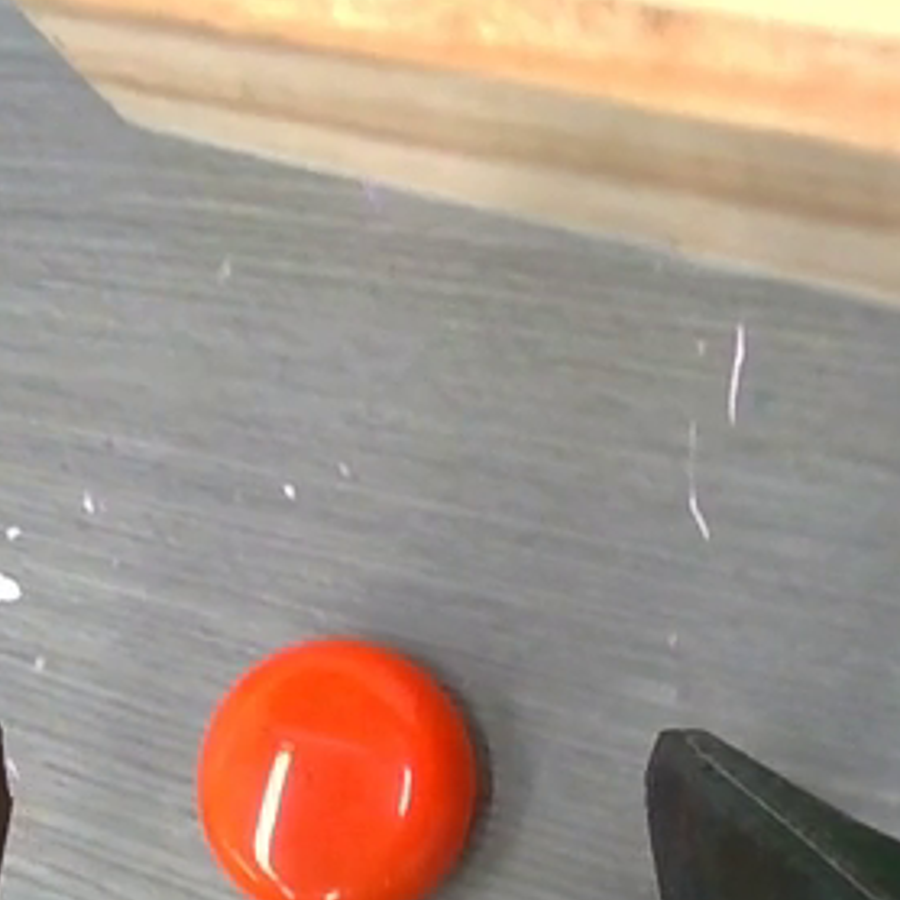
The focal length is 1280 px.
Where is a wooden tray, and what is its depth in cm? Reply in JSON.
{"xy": [807, 46], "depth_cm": 17.6}
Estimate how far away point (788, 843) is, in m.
0.105
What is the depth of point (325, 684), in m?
0.216
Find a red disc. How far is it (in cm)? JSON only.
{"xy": [335, 752], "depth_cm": 21.2}
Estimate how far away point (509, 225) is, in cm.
24.3
